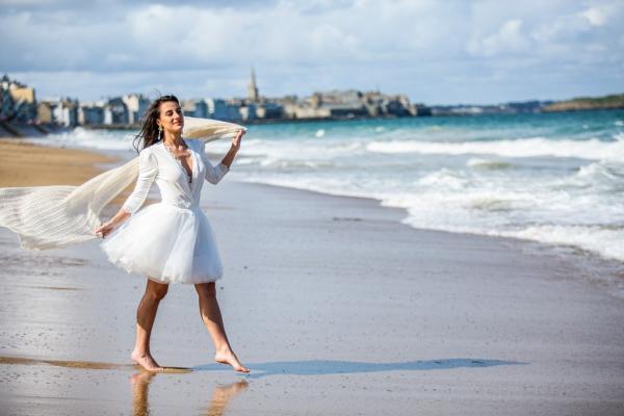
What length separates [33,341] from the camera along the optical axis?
5.68 meters

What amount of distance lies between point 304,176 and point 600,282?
1674 cm

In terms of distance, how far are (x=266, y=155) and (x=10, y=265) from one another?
3216 centimetres

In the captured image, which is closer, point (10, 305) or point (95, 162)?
point (10, 305)

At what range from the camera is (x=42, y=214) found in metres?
5.83

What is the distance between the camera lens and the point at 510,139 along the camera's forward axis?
48344 millimetres

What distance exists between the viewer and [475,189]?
18.8 m

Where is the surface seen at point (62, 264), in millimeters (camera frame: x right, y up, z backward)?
(-2207, -502, -8820)

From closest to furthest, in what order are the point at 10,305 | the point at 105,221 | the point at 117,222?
the point at 117,222, the point at 10,305, the point at 105,221

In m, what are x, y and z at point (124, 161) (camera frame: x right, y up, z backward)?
(-5.93, 1.46, -31.44)

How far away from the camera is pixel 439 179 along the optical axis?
2122cm

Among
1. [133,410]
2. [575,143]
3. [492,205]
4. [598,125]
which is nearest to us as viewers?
[133,410]

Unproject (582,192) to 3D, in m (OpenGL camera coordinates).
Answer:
(4.83, 0.27, -17.75)

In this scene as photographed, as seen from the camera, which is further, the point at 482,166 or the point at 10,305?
the point at 482,166

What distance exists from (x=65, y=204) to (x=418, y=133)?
199 ft

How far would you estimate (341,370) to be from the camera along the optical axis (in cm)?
532

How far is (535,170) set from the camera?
2609cm

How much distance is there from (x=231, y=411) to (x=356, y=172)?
22.4 meters

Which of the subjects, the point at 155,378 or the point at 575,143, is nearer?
the point at 155,378

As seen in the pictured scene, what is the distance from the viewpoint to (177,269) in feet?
16.8

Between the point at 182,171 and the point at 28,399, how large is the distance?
139 cm

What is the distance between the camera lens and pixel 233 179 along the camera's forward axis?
24000 millimetres

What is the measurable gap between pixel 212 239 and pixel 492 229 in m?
7.84
